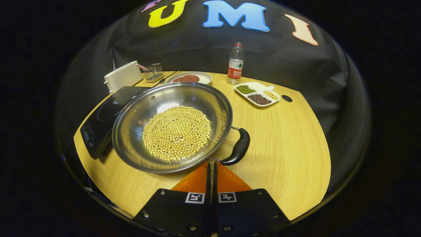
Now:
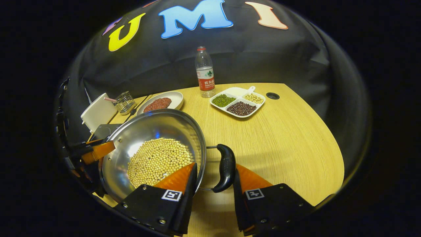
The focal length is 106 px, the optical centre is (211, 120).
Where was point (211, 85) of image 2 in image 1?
[238, 75]
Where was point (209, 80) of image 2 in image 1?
[238, 70]
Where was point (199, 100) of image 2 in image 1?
[225, 85]
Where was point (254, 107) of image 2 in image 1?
[270, 101]
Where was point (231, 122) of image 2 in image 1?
[248, 107]
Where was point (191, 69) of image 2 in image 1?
[223, 58]
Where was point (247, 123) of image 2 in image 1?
[262, 111]
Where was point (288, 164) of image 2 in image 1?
[287, 150]
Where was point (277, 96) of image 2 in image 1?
[290, 100]
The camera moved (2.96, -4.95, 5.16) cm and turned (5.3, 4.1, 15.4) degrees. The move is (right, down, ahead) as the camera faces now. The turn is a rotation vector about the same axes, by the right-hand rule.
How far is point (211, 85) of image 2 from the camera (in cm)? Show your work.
Match in image 1: (238, 75)
Lens distortion: too large to triangulate
Depth by eye ≈ 37.7 cm
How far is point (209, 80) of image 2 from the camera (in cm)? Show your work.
Match in image 1: (238, 70)
Lens distortion: too large to triangulate
Depth by eye ≈ 35.5 cm
